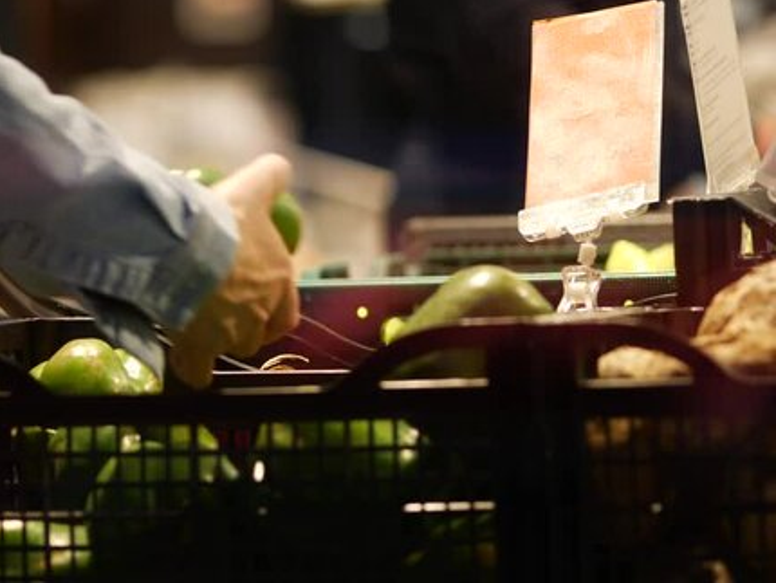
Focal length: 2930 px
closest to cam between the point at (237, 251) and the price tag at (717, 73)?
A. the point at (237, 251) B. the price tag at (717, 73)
A
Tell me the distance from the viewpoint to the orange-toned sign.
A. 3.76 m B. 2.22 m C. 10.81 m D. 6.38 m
B
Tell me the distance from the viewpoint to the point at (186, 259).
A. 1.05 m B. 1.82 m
B
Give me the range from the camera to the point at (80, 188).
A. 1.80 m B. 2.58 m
A
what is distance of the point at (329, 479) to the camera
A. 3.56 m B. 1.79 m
B
